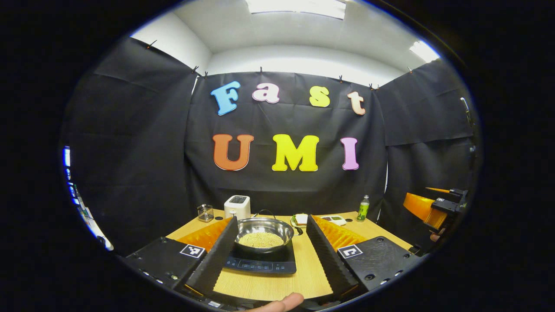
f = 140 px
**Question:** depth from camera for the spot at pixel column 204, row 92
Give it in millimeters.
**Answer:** 976

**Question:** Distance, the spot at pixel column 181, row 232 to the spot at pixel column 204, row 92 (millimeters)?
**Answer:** 1199

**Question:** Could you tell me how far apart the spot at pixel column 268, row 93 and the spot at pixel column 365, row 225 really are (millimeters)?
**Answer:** 1285

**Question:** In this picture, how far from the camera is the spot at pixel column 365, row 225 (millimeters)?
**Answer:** 616

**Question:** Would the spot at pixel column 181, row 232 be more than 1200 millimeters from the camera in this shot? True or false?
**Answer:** False.

